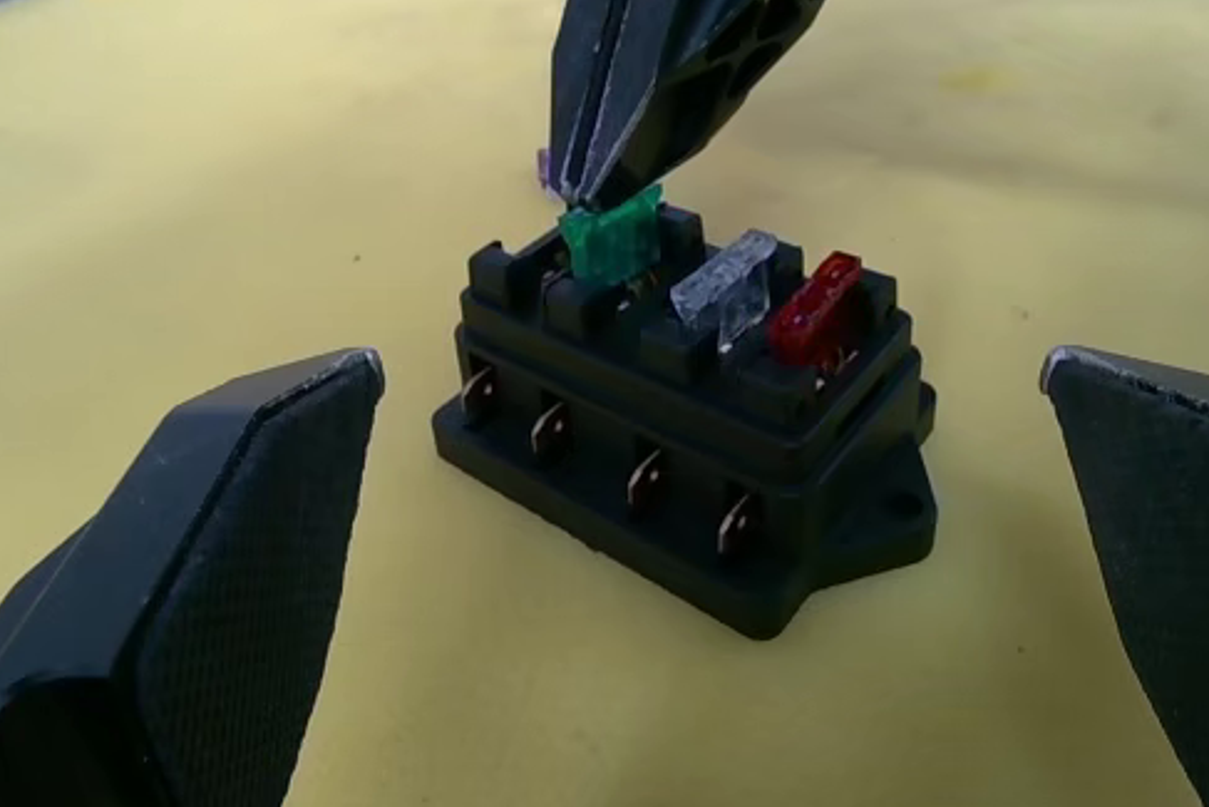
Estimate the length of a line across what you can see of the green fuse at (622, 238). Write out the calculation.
True size ≈ 1.3 cm
Opposite edges: (570, 255), (655, 228)
Apparent size = √((655 − 570)² + (255 − 228)²) = 89 px
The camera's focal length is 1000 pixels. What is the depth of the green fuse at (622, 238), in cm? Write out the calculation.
Distance from the camera = focal length × true size / apparent size = 1000 × 1.3 / 89 = 14.6 cm
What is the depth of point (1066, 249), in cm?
19.6
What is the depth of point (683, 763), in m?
0.113
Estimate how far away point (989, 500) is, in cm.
14.5
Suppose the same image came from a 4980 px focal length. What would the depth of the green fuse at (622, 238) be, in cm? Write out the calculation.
Distance from the camera = focal length × true size / apparent size = 4980 × 1.3 / 89 = 72.7 cm
